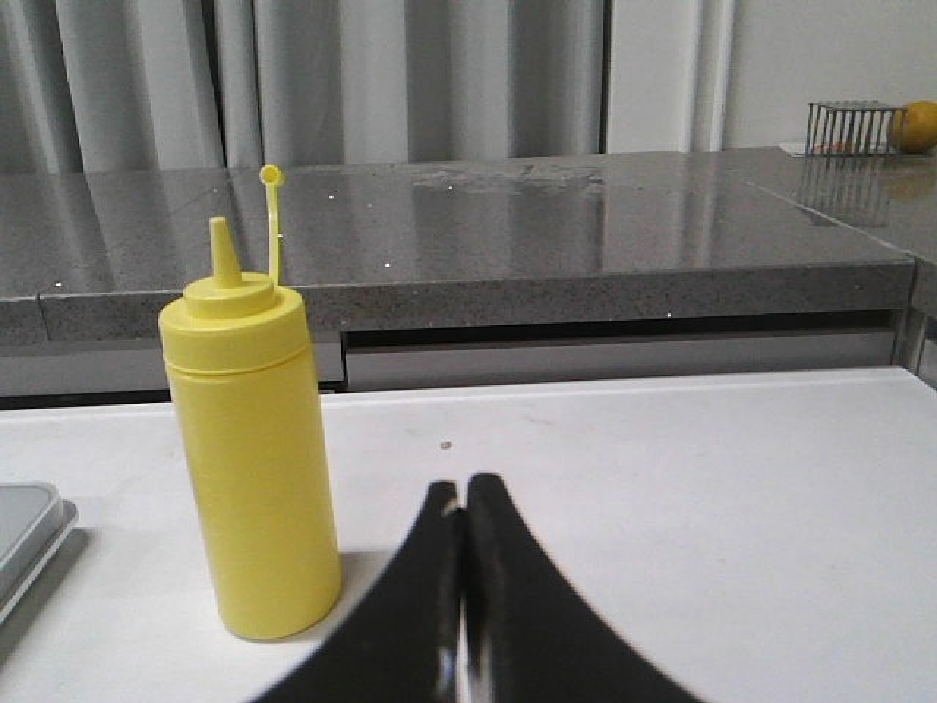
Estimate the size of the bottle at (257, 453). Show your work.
Actual size: about 20.1 cm
Opposite edges: (213, 219), (292, 633)
Apparent size = sqrt((292 - 213)^2 + (633 - 219)^2) = 421 px
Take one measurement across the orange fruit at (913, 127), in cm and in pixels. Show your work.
Actual size: about 6.8 cm
Opposite edges: (913, 103), (913, 153)
Apparent size = 153 - 103 = 50 px
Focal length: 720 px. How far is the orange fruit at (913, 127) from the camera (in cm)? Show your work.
Distance from the camera = focal length * actual size / apparent size = 720 * 6.8 / 50 = 97.9 cm
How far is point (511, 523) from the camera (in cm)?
9.5
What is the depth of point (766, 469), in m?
0.477
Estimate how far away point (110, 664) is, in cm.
34.4
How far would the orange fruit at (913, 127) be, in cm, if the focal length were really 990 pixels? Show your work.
Distance from the camera = focal length * actual size / apparent size = 990 * 6.8 / 50 = 134.6 cm
